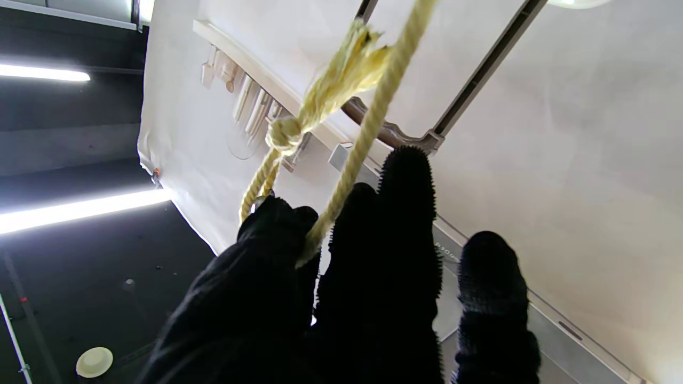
the spot at <525, 237> distance from lens (inches)	14.7
the spot at <635, 87> or the spot at <271, 23> nearer camera	spot at <635, 87>
the spot at <232, 190> camera depth (inches)	30.4
more distant: the spot at <111, 61> or the spot at <648, 79>	spot at <111, 61>
